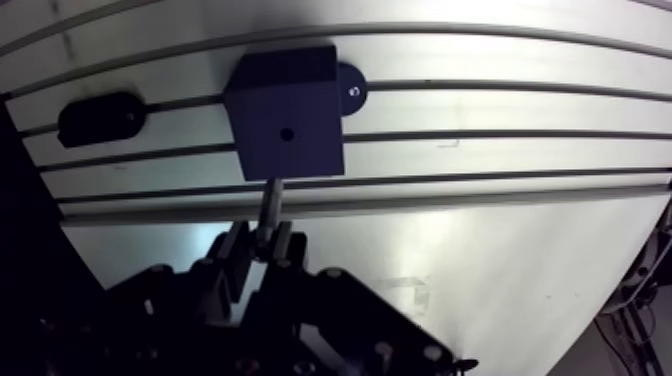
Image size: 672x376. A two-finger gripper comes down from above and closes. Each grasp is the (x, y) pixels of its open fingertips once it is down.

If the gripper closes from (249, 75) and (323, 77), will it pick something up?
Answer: No

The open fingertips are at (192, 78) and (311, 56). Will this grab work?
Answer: No

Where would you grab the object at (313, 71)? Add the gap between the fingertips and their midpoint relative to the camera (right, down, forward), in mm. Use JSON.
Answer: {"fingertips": [[226, 75], [350, 90]], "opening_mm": 90, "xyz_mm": [-31, -82, 261]}

